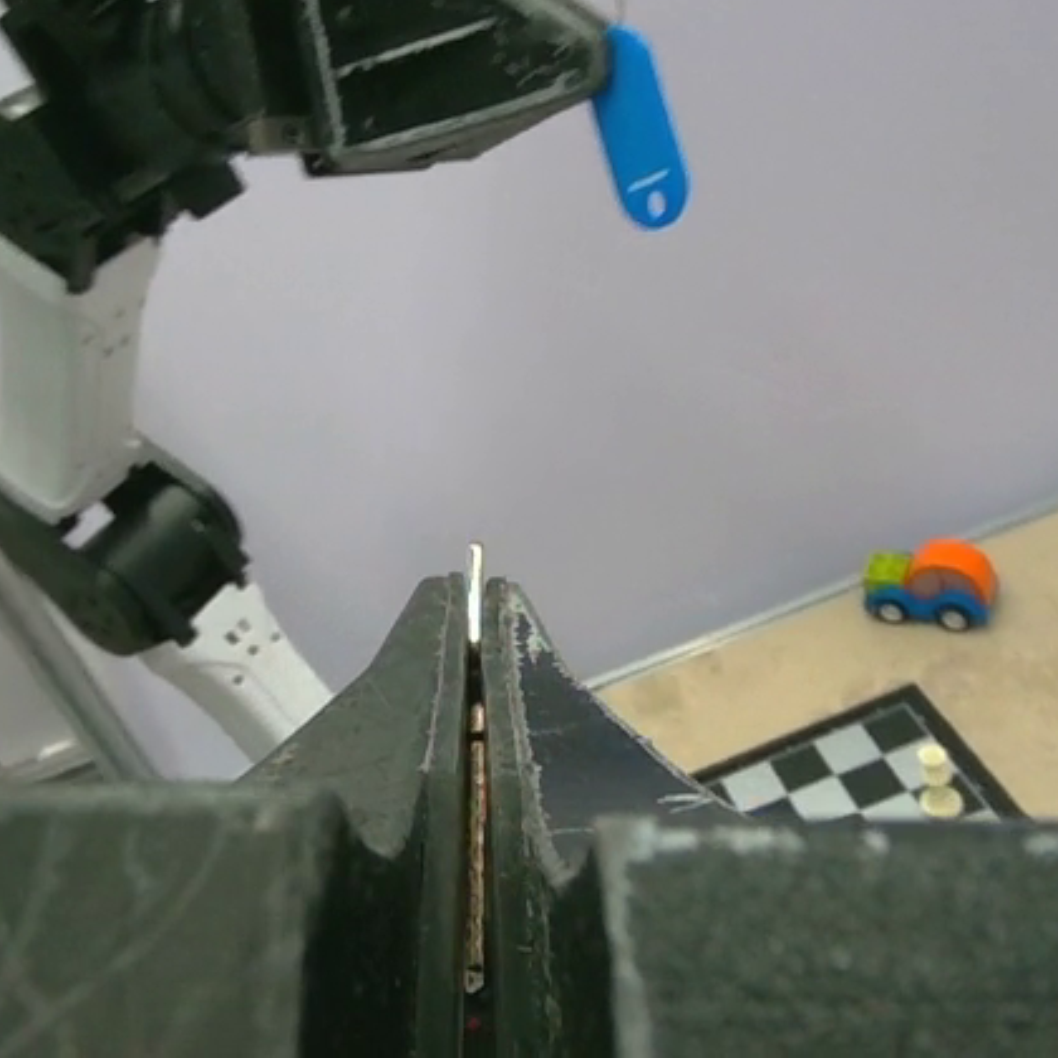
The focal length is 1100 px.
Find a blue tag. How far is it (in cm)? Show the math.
Position in the image: (641, 144)
Endpoints: (609, 41), (664, 224)
Size in the image = sqrt((664 - 609)^2 + (224 - 41)^2) = 191 px
Real size ≈ 4.5 cm
Distance = focal length * real size / size in the image = 1100 * 4.5 / 191 = 25.9 cm
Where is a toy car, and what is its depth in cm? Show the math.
Position in the image: (935, 585)
Endpoints: (865, 585), (996, 585)
Size in the image = 996 - 865 = 131 px
Real size ≈ 9.6 cm
Distance = focal length * real size / size in the image = 1100 * 9.6 / 131 = 80.6 cm
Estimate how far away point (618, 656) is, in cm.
101.4
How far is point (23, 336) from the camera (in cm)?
47.3
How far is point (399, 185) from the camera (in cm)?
80.0
